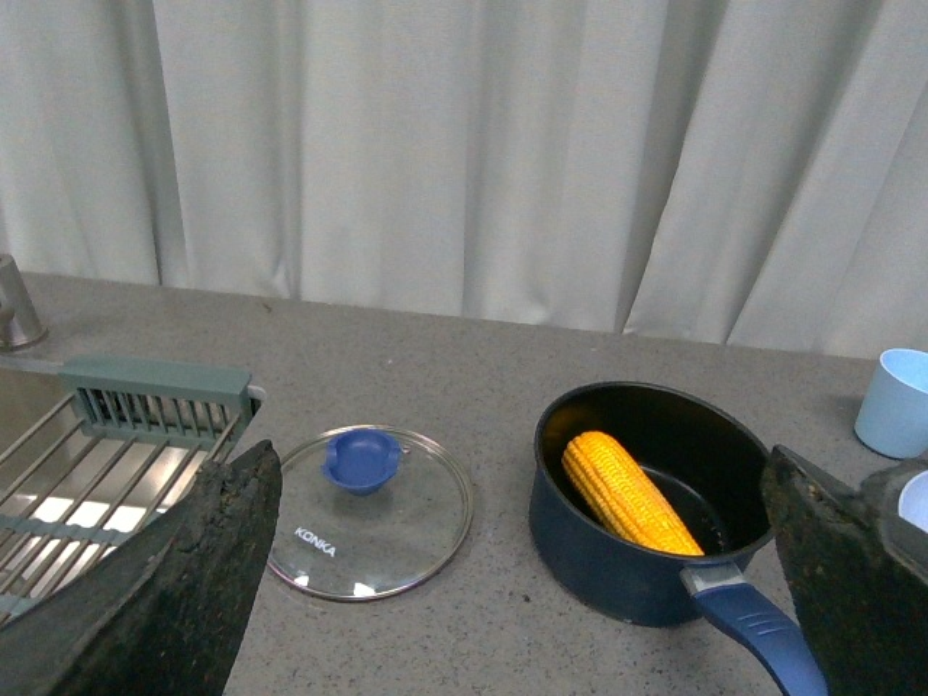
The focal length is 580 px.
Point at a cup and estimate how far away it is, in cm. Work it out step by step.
Position in the image: (891, 427)
Edge pixels: (891, 350), (891, 457)
Apparent size = 457 - 350 = 107 px
Actual size: about 10.3 cm
Depth = focal length * actual size / apparent size = 580 * 10.3 / 107 = 55.8 cm
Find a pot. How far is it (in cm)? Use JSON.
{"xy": [703, 460], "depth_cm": 46.2}
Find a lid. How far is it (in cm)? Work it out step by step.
Position in the image: (374, 515)
Edge pixels: (361, 599), (386, 427)
Apparent size = sqrt((386 - 361)^2 + (599 - 427)^2) = 174 px
Actual size: about 12.5 cm
Depth = focal length * actual size / apparent size = 580 * 12.5 / 174 = 41.7 cm
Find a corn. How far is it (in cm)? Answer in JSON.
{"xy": [630, 506], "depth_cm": 40.4}
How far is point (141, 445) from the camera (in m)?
0.609
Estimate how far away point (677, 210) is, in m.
0.602
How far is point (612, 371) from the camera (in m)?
0.644
